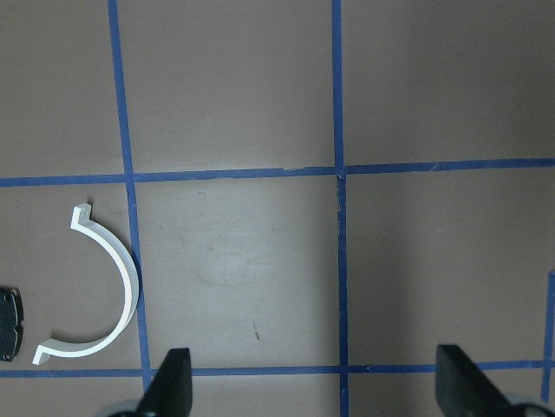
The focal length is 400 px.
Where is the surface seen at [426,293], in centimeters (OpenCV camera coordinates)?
(17.0, 9.7, 46.8)

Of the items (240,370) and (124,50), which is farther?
(240,370)

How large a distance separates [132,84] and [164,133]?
0.063m

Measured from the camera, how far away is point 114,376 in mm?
499

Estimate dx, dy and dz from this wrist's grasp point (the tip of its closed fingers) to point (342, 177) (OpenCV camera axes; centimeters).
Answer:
(5.9, -9.4, 29.2)

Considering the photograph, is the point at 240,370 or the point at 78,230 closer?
the point at 78,230

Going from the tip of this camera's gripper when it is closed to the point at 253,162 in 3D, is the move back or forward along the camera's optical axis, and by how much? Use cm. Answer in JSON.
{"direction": "forward", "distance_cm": 29.3}

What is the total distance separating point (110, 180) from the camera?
462 millimetres

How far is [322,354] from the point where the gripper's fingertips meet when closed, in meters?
0.346

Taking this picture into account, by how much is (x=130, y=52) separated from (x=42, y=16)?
10.4 centimetres

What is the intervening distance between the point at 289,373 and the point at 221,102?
0.330 meters

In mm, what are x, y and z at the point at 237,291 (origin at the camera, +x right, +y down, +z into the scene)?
(-51, 96, 477)

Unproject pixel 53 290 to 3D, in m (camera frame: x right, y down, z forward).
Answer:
(-0.273, 0.097, 0.484)

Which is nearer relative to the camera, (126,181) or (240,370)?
(126,181)

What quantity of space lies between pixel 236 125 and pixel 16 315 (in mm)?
349

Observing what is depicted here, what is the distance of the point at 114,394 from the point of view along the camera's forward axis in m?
0.502

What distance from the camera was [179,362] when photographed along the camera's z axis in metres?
0.132

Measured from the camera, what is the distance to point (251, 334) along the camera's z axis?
48.4 cm

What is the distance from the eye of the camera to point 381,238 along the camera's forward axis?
1.512ft

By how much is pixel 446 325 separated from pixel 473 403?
0.391 metres

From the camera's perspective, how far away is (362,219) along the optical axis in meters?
0.458

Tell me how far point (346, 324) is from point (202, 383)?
0.192 metres

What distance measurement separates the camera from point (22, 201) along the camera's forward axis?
0.469m

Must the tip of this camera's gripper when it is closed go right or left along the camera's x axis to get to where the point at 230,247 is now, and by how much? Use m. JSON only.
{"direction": "left", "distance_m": 0.070}

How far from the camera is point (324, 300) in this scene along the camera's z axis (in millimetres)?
474
